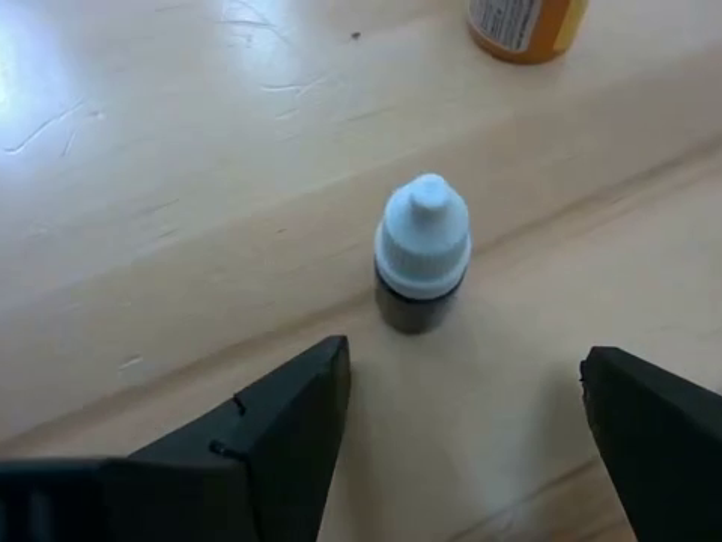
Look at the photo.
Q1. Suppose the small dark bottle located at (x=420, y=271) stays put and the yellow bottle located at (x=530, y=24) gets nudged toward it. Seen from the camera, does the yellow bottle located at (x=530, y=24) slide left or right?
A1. Left.

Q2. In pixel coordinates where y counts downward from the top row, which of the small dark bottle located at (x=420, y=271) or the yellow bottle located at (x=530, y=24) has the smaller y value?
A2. The yellow bottle.

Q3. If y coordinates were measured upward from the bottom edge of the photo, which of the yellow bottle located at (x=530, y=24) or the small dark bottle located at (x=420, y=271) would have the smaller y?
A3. The small dark bottle.

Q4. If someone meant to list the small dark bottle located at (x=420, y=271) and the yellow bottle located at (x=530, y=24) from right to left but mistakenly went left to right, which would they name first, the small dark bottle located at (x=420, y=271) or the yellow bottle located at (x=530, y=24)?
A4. The small dark bottle.

